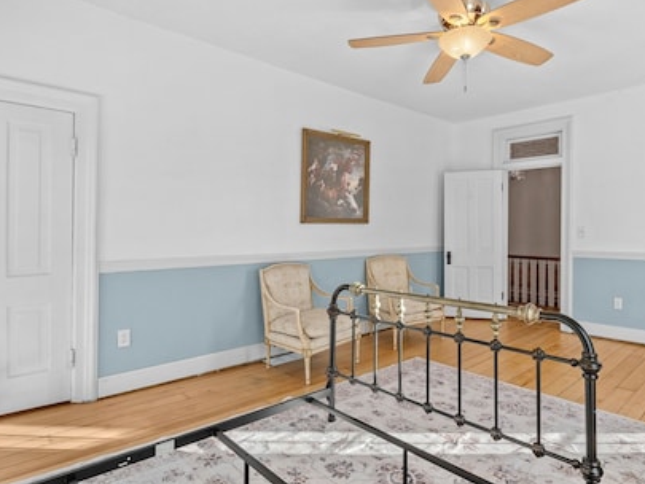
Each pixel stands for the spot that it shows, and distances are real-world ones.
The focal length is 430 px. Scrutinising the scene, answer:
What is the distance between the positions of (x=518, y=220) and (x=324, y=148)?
4500 millimetres

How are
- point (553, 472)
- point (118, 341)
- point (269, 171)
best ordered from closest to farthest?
point (553, 472) < point (118, 341) < point (269, 171)

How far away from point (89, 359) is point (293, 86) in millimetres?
2775

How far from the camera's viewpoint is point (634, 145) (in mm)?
4077

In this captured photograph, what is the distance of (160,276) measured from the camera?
3.55 metres

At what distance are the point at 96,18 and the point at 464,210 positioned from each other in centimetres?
422

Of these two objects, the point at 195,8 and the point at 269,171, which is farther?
the point at 269,171

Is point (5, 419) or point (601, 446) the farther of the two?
point (5, 419)

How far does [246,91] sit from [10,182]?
180cm

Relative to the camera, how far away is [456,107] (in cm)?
504

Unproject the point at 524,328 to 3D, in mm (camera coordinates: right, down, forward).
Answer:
(2449, 1038, 4940)

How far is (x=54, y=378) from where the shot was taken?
10.6ft

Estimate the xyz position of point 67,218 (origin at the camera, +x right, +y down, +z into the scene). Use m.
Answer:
(-1.67, -0.17, 3.22)

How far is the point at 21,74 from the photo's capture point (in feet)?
9.84

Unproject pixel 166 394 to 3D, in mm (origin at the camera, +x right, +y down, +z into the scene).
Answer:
(-1077, 1081, 3389)

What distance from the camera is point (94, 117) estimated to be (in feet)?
10.6

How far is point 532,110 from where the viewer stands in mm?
4886

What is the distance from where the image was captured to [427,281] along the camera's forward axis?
559 cm

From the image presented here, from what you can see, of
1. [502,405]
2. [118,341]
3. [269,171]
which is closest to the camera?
[502,405]

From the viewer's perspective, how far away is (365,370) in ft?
12.0

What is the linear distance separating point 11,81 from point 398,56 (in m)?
2.70

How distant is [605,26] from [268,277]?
3.34 m

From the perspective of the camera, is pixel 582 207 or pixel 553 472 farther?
pixel 582 207
